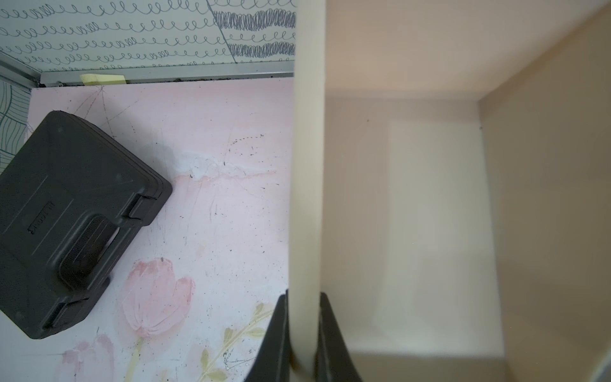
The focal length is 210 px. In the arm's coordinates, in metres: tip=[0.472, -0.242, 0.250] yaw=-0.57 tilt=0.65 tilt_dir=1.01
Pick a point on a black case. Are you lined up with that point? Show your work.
Black case: pixel (81, 194)
Going straight down, the gripper lands at: (301, 307)
Error right in the image ≈ -0.292 m
Error up in the image ≈ 0.072 m
Image right, in the arm's axes = (cos(yaw), sin(yaw)) = (cos(-0.57), sin(-0.57)) = (0.842, -0.540)
Image up, in the arm's axes = (-sin(yaw), cos(yaw)) = (0.540, 0.842)
Move = error right * image right + error up * image up = -0.292 * (0.842, -0.540) + 0.072 * (0.540, 0.842) = (-0.207, 0.218) m
Target = tip + move = (0.472, -0.242) + (-0.207, 0.218) = (0.265, -0.024) m
Length of the move = sqrt((-0.207)^2 + 0.218^2) = 0.301 m
Lined up (within 0.02 m)? 0.301 >= 0.02, so no
